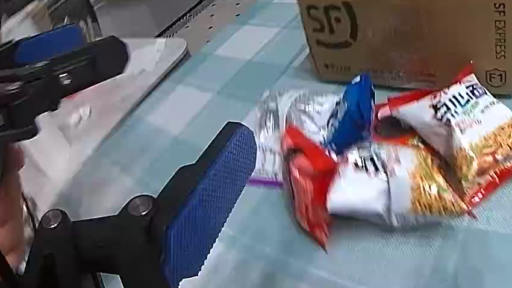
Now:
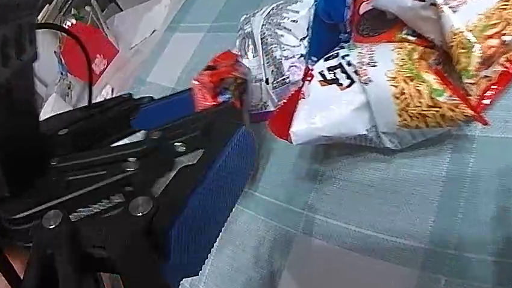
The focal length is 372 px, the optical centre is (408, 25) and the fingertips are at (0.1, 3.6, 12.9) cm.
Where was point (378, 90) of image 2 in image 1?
[399, 181]
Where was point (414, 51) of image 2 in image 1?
[427, 157]
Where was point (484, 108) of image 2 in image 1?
[473, 206]
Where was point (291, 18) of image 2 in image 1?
[315, 108]
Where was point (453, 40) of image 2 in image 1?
[459, 153]
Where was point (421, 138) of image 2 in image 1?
[421, 222]
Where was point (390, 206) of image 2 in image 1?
[385, 270]
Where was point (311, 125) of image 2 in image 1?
[345, 199]
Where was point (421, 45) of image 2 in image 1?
[429, 152]
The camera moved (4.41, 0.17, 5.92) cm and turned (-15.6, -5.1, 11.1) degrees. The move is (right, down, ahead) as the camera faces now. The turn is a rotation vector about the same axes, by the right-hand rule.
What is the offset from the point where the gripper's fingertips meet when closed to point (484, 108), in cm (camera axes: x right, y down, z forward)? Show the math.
In image 1: (473, 206)
Lens distortion: too large to triangulate
Depth by eye ≈ 20.8 cm
Right of the camera ≈ 4.4 cm
Down from the camera ≈ 4.8 cm
From the fingertips = (right, down, depth) − fingertips = (4.4, 4.8, 20.8) − (0.1, 3.6, 12.9) = (4.3, 1.2, 7.9) cm
Between the fingers? no
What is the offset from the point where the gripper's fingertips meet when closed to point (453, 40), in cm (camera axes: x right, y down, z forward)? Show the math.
In image 1: (459, 153)
Lens distortion: too large to triangulate
Depth by eye ≈ 19.9 cm
Right of the camera = (x − centre x) × depth / focal length = (453 − 408) × 19.9 / 372 = 2.4 cm
Down from the camera = (y − centre y) × depth / focal length = (40 − 25) × 19.9 / 372 = 0.8 cm
From the fingertips = (right, down, depth) − fingertips = (2.4, 0.8, 19.9) − (0.1, 3.6, 12.9) = (2.3, -2.8, 7.0) cm
Between the fingers? no
